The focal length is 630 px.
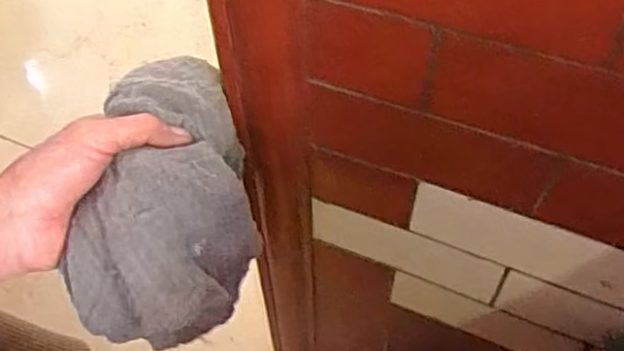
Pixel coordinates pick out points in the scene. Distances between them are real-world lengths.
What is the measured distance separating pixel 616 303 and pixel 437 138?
0.522ft

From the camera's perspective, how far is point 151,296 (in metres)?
0.319

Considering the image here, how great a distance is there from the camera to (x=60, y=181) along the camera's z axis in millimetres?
332

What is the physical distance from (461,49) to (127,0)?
3.387 ft

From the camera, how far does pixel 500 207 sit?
0.379 metres

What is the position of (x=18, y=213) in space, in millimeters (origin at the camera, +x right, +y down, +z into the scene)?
(-151, 20, 322)

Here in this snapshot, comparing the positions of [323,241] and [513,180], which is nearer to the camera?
[513,180]

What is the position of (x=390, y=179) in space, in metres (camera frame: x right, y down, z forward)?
(0.050, 0.003, 0.404)

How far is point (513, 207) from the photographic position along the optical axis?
0.374 m

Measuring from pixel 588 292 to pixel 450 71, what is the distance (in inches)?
7.21

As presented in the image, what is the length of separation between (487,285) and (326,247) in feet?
0.419

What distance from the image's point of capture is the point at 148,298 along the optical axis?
31.8cm

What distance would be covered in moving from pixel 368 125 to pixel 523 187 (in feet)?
0.305

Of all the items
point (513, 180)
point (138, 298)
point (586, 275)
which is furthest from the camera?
point (586, 275)

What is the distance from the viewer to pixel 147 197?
0.332 metres

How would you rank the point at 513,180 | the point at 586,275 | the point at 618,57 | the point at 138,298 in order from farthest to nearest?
the point at 586,275 > the point at 513,180 > the point at 138,298 > the point at 618,57

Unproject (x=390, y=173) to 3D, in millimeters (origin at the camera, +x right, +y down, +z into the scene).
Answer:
(49, -2, 399)

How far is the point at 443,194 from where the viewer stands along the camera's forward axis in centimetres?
39.3

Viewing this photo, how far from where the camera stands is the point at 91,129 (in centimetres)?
34.6

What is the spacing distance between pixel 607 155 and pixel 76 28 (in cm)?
105.8

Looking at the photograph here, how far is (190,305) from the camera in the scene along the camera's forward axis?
32.5cm

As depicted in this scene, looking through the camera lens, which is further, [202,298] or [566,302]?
[566,302]

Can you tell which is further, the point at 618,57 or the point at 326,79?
the point at 326,79
